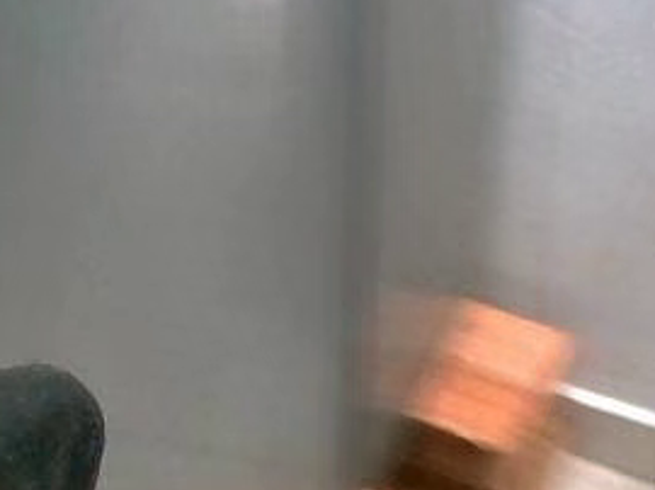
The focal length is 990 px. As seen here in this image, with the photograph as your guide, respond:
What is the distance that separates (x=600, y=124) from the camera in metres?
0.916

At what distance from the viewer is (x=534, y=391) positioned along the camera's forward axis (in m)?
0.922

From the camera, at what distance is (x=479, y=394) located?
0.914 meters

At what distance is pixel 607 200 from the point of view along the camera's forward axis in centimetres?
94.3

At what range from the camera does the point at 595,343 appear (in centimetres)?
102.6

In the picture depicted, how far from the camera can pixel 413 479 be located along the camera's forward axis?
3.008 feet

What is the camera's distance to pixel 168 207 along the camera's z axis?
591mm

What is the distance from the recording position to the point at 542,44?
0.907 metres
